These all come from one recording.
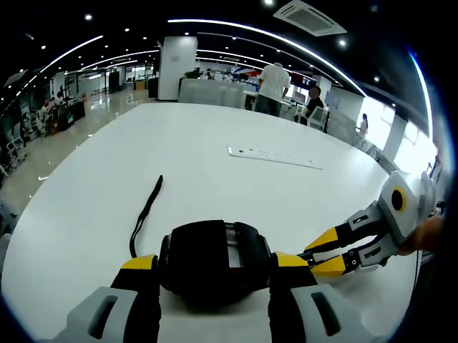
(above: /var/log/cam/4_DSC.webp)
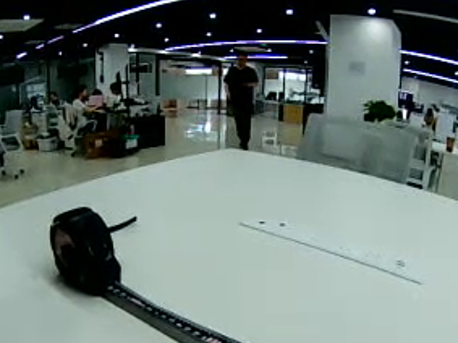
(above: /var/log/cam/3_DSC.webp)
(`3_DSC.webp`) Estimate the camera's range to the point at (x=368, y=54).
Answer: about 5.225 m
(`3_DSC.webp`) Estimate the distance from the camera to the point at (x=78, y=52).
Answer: about 5.936 m
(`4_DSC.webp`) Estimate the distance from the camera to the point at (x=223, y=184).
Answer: about 0.262 m
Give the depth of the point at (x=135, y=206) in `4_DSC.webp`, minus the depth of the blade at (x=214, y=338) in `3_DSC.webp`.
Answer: -0.074 m
